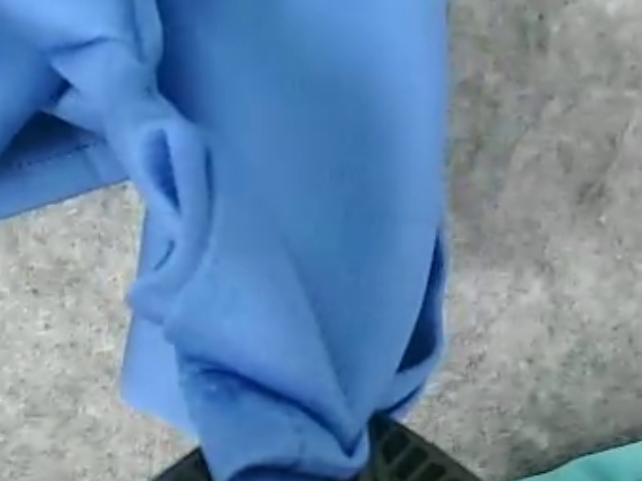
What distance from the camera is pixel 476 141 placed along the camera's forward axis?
21.5 cm

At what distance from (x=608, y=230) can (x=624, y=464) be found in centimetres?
6.5

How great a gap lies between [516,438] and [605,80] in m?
0.104

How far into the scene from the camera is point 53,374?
24.2 cm

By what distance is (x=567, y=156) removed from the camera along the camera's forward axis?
0.215 m

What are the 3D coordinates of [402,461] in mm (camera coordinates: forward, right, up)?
(117, 11, -31)

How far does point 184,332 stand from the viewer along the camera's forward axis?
0.115 metres

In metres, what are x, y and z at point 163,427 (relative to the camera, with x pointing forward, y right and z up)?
(0.246, -0.045, -0.053)

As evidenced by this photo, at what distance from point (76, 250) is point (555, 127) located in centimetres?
12.7

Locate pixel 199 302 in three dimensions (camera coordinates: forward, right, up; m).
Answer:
(0.115, -0.016, -0.008)

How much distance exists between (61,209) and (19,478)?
0.277ft

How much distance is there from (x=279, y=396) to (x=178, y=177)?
0.108 ft

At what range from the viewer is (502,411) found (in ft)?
0.787

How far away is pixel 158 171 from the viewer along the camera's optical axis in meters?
0.118

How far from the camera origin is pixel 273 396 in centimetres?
11.8

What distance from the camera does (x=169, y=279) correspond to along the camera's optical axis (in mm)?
115

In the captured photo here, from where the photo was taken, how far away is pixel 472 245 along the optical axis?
0.736 feet
